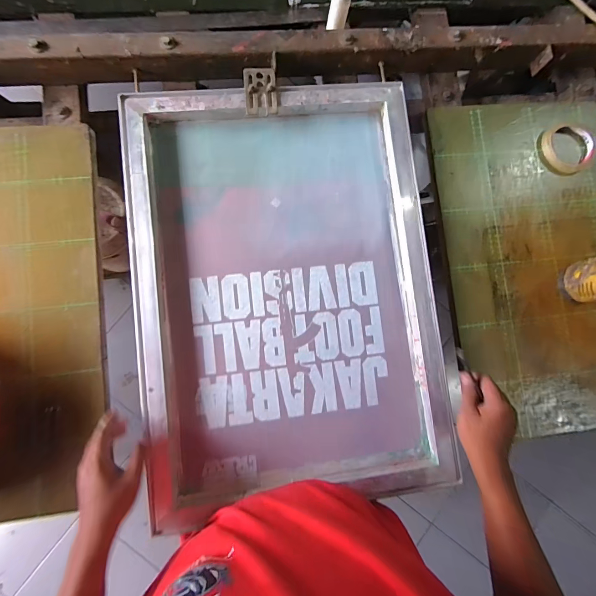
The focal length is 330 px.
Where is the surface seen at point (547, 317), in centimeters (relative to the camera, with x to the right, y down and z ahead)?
(43.7, 3.4, 56.9)

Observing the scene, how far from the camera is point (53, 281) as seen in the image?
504mm

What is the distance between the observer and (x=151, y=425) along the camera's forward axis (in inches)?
18.54

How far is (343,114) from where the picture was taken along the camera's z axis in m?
0.58

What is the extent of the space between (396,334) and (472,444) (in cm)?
18.6

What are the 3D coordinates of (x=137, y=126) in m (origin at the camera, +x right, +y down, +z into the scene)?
(-0.251, -0.269, 0.510)

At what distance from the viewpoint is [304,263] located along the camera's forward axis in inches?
21.30

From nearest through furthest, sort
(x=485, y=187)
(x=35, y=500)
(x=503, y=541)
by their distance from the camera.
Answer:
(x=503, y=541) < (x=35, y=500) < (x=485, y=187)

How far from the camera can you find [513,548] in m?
0.38

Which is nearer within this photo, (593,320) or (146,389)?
(146,389)

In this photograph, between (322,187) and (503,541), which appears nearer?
(503,541)

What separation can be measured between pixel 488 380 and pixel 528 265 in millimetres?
251

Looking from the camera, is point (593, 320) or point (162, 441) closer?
point (162, 441)

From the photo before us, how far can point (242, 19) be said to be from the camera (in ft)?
1.85

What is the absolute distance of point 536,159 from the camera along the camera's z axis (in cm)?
59.8

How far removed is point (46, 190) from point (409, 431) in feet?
2.27

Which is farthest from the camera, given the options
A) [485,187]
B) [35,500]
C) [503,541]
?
[485,187]

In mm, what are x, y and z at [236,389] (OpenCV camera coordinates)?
(-97, 145, 513)

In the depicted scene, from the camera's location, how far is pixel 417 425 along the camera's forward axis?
53.1 cm

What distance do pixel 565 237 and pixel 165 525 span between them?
0.80 m

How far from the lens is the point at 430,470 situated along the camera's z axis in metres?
0.50

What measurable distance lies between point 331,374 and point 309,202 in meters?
0.29

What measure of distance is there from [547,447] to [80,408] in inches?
75.14
